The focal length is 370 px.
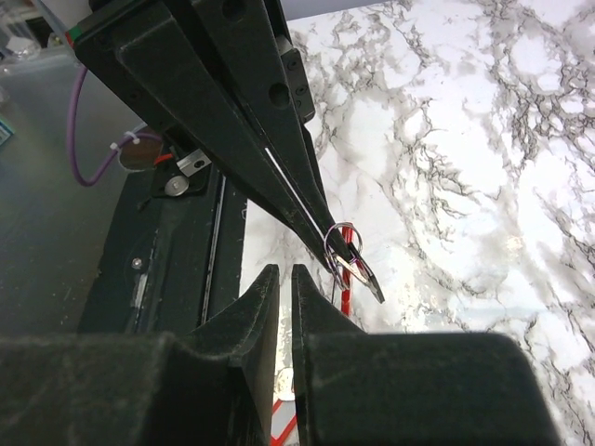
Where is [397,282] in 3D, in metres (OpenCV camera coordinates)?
(0.086, 0.051, 0.321)

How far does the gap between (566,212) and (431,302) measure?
15.2 cm

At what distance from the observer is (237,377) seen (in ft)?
0.222

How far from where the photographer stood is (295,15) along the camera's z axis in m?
0.620

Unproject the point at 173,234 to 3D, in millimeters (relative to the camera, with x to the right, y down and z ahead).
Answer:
(-138, 10, 398)

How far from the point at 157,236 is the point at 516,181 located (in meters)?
0.374

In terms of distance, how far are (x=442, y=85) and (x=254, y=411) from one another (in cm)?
45.9

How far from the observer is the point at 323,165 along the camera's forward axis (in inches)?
16.20

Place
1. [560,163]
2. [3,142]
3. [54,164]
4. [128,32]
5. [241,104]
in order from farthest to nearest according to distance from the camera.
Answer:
[3,142] → [54,164] → [560,163] → [241,104] → [128,32]

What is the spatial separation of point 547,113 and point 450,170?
0.429 ft

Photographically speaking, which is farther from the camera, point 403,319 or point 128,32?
point 403,319

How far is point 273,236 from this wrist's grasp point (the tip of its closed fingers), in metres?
0.224

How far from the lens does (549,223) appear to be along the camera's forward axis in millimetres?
323

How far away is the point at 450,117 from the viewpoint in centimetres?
41.5

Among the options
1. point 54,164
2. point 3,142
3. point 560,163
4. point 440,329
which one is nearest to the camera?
point 440,329

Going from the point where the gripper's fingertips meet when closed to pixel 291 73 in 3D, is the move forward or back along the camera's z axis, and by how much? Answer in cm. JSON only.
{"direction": "forward", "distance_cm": 1.9}

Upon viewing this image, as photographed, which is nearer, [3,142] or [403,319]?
[403,319]

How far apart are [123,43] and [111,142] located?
17.89 inches

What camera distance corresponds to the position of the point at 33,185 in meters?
0.490

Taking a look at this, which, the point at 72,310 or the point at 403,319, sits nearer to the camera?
the point at 403,319

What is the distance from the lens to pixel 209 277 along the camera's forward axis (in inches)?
14.32

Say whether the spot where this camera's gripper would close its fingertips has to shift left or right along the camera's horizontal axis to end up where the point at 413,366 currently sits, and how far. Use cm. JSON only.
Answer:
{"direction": "right", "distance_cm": 1.6}

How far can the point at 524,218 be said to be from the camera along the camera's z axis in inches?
12.99

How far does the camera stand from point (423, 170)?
382mm

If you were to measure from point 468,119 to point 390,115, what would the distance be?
0.282 feet

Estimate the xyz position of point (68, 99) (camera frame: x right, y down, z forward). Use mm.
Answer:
(-381, -206, 594)

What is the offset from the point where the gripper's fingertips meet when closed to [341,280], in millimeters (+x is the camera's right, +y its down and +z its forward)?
(24, 5, 12)
